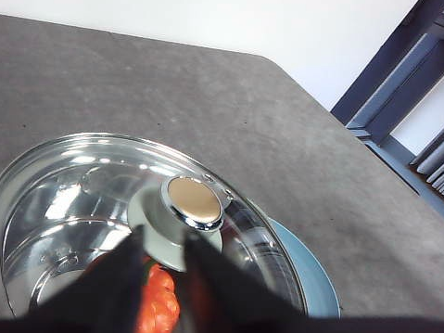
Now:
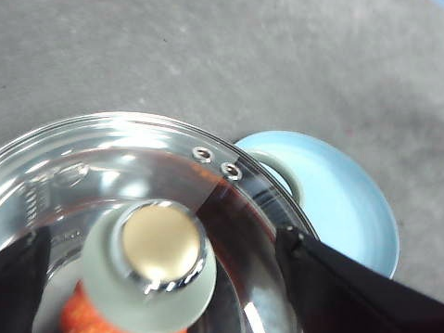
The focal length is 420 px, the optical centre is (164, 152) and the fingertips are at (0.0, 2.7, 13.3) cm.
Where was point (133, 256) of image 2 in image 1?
[176, 203]
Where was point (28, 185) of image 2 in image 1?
[63, 179]
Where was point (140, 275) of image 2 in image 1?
[182, 214]
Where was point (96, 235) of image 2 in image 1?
[140, 198]
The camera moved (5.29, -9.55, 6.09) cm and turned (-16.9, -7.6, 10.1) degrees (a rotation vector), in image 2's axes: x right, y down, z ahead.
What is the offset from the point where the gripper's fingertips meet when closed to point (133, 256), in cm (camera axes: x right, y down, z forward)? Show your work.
In image 1: (176, 203)
Lens distortion: small
Corrected for the turn = (176, 203) rotated by (16.9, 7.6, -10.1) degrees = (231, 70)
Shift in y = 70 - 256 = -186 px
Pixels from centre = 70 - 152 = -82 px
Depth = (focal length * move down - pixels from centre * move ahead) / shift = (420 * (-9.55) - (-82) * 6.09) / (-186) = (-4011 - (-499.38)) / (-186) = -3511.62 / (-186) = 18.9 cm
Right of the camera = (x - centre x) * depth / focal length = (133 - 164) * 18.9 / 420 = -1.4 cm
Down from the camera = (y - centre y) * depth / focal length = (256 - 152) * 18.9 / 420 = 4.7 cm
From the fingertips = (right, down, depth) - fingertips = (-1.4, 4.7, 18.9) - (0.0, 2.7, 13.3) = (-1.4, 2.0, 5.6) cm
Is that point where the fingertips would close? no
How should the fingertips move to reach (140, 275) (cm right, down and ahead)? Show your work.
In image 1: (182, 214)
Lens distortion: small
Corrected for the turn = (182, 214) rotated by (16.9, 7.6, -10.1) degrees = (238, 80)
Shift in y = 80 - 275 = -195 px
Pixels from centre = 80 - 152 = -72 px
Depth = (focal length * move down - pixels from centre * move ahead) / shift = (420 * (-9.55) - (-72) * 6.09) / (-195) = (-4011 - (-438.48)) / (-195) = -3572.52 / (-195) = 18.3 cm
Right of the camera = (x - centre x) * depth / focal length = (140 - 164) * 18.3 / 420 = -1.0 cm
Down from the camera = (y - centre y) * depth / focal length = (275 - 152) * 18.3 / 420 = 5.4 cm
From the fingertips = (right, down, depth) - fingertips = (-1.0, 5.4, 18.3) - (0.0, 2.7, 13.3) = (-1.0, 2.7, 5.0) cm
Is that point where the fingertips would close? no
